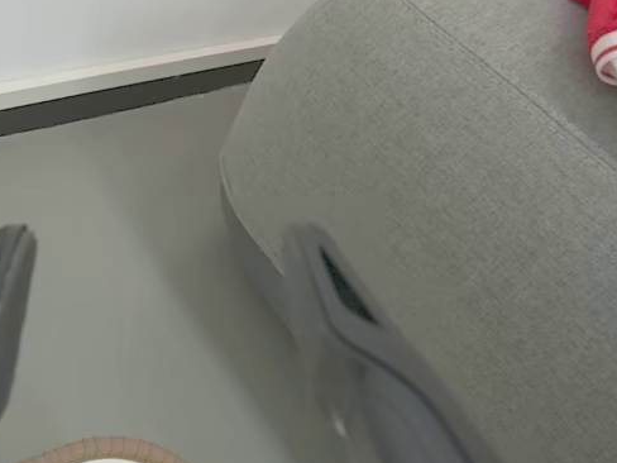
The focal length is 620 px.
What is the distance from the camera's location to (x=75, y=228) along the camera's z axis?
1.906 ft

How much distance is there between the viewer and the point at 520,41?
40.0 centimetres

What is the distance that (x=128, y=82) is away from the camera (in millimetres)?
669

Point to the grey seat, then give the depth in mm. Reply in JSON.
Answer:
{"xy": [535, 278], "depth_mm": 381}

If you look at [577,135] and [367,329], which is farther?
[577,135]

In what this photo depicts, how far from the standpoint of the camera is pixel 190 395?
53.4 cm

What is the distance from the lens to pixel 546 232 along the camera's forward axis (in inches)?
14.80

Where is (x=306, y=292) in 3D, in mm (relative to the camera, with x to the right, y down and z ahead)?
(-1, 9, 95)

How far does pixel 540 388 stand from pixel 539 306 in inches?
1.91

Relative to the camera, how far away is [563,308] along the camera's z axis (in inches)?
14.80

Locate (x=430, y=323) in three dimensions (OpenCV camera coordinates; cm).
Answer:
(7.4, 5.7, 42.9)

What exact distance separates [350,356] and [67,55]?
0.599m

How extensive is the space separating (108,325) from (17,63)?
10.73 inches

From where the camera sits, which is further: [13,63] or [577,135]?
[13,63]

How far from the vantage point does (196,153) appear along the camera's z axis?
0.721 m

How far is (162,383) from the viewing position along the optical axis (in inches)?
20.76

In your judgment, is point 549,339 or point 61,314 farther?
point 61,314

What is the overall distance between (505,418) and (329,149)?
0.197 meters
